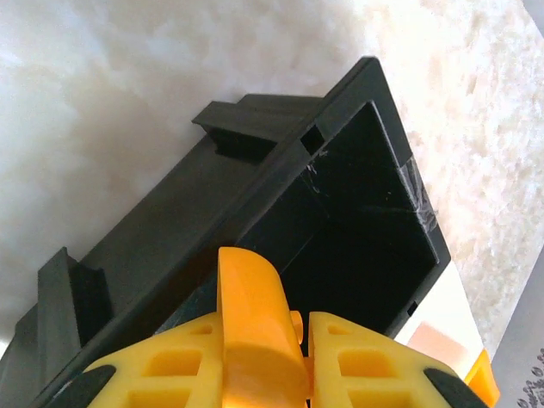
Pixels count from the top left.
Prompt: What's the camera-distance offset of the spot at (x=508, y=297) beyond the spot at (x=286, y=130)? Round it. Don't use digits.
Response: Sixteen inches

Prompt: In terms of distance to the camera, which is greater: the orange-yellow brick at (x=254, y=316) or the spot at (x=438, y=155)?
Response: The spot at (x=438, y=155)

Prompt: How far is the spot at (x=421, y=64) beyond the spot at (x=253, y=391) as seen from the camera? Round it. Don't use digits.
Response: Seven inches

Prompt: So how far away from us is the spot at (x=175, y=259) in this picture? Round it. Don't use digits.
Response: Four inches

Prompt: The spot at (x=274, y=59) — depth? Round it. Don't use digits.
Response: Seven inches

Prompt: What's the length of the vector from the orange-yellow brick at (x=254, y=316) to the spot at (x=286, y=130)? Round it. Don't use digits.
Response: Two inches

